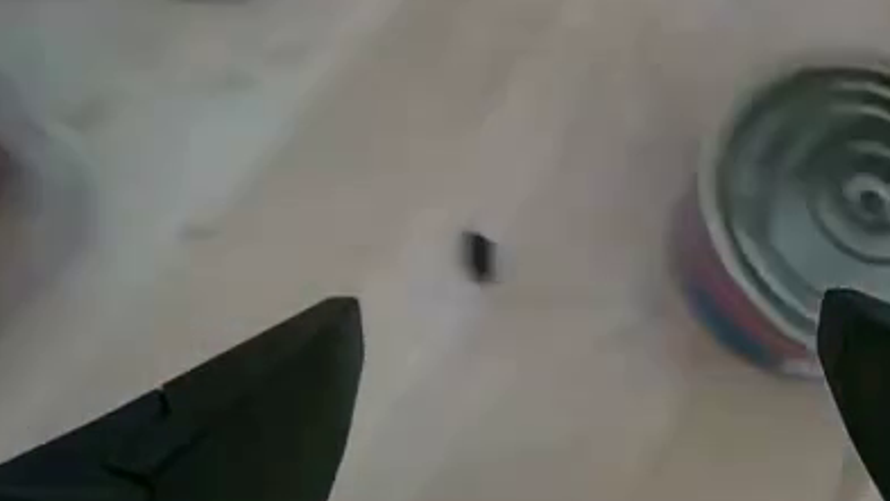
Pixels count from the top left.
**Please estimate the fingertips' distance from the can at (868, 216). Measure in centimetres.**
10.6

